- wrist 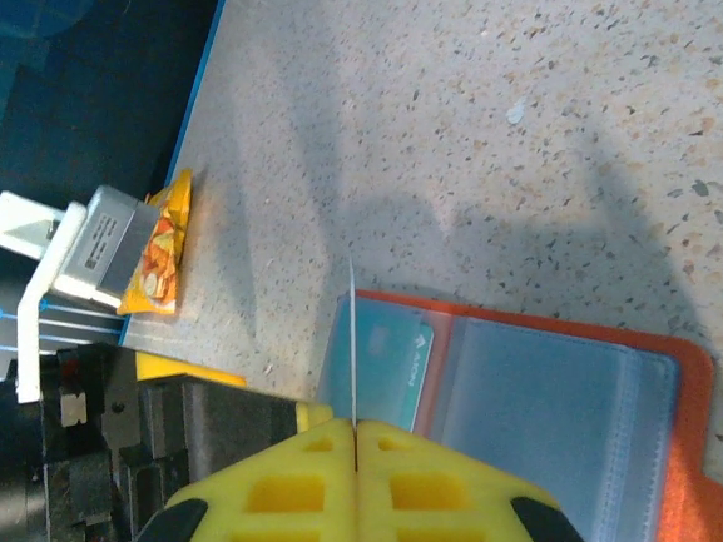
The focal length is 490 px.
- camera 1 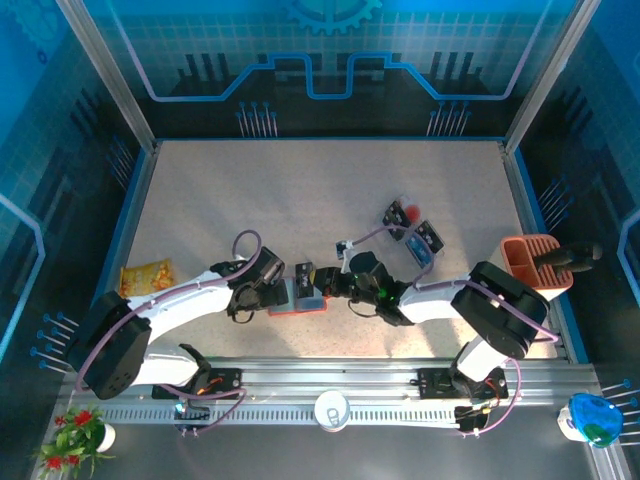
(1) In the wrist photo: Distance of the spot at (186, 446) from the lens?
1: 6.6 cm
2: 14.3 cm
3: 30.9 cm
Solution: 2
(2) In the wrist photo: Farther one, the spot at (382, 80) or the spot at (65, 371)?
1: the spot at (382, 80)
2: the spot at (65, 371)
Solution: 1
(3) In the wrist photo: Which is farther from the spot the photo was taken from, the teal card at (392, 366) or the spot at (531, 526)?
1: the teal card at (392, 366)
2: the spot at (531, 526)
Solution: 1
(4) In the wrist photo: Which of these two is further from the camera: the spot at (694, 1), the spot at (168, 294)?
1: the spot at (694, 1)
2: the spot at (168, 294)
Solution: 2
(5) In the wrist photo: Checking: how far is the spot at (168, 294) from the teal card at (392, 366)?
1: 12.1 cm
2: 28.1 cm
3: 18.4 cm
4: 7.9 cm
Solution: 2
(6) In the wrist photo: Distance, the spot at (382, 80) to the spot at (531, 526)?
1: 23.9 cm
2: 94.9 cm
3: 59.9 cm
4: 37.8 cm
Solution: 1
